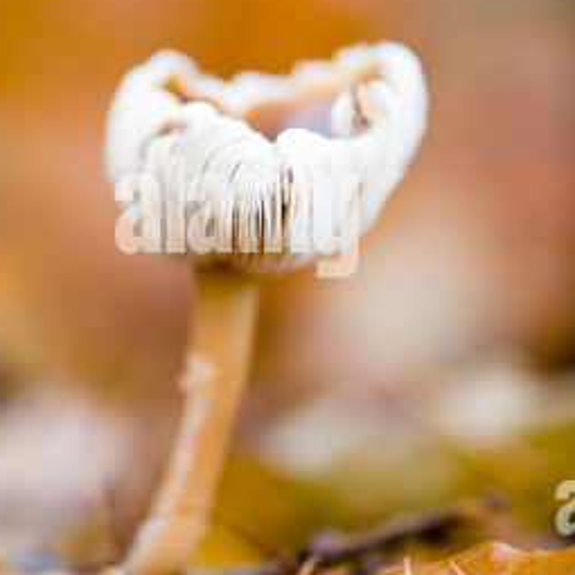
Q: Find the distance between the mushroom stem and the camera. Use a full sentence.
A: Relative to the camera, the mushroom stem sits at a depth of 13.7 centimetres.
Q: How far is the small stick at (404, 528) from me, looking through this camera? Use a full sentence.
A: From where the picture was taken, the small stick at (404, 528) is about 14.2 centimetres away.
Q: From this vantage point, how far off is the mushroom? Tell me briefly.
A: The mushroom is at a depth of 12.0 centimetres.
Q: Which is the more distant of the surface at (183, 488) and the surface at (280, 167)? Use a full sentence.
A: Between the surface at (183, 488) and the surface at (280, 167), the one lying at greater depth is the surface at (183, 488).
